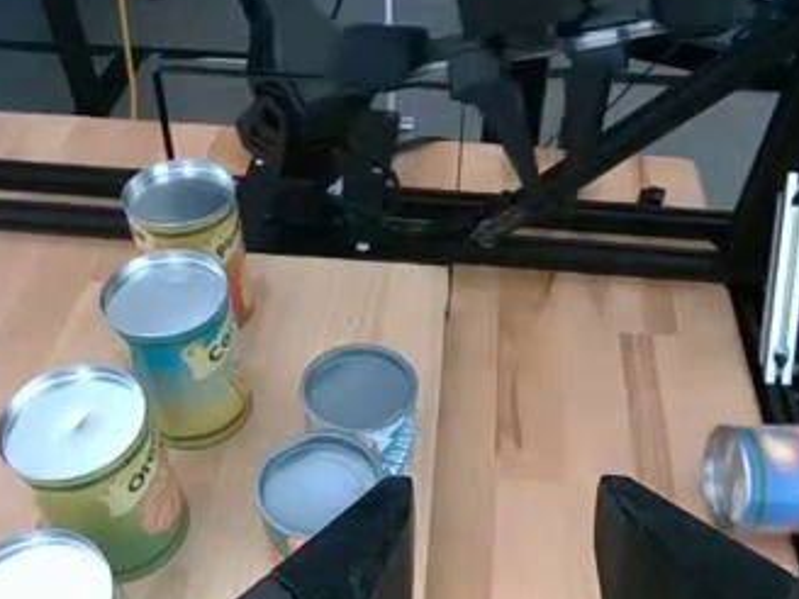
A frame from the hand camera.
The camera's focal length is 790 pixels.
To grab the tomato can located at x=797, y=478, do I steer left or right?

Pretty sure it's right.

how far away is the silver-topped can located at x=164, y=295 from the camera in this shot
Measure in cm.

Its depth is about 42.1 cm.

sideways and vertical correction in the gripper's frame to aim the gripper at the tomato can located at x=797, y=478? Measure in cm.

The alignment correction needed for the tomato can located at x=797, y=478 in the gripper's frame is 20.2 cm to the right and 15.9 cm down.

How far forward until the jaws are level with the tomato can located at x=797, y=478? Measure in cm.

30.9 cm more.

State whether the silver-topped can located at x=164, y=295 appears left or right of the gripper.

left

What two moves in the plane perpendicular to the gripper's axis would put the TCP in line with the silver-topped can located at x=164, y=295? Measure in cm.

Go 15.3 cm to the left and 5.2 cm down.

